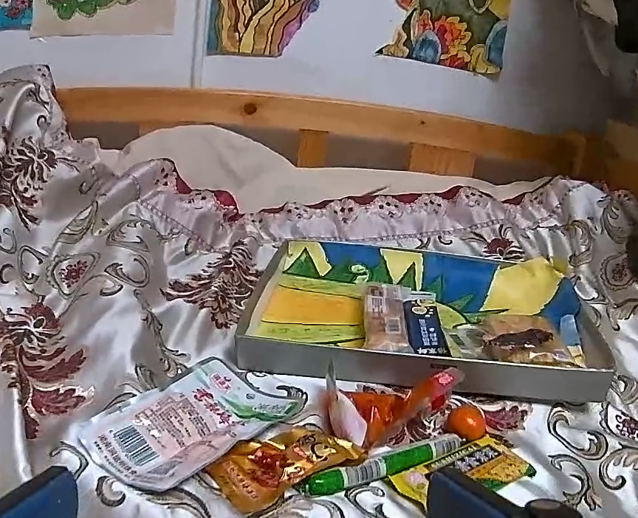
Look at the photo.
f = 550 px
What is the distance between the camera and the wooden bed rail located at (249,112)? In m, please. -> 0.873 metres
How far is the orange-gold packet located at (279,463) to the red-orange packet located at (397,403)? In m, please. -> 0.116 metres
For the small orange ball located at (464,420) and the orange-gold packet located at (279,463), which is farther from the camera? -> the small orange ball
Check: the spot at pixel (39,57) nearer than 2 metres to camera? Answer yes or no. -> yes
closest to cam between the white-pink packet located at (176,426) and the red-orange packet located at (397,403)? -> the white-pink packet
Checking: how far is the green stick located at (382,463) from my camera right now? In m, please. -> 0.381 metres
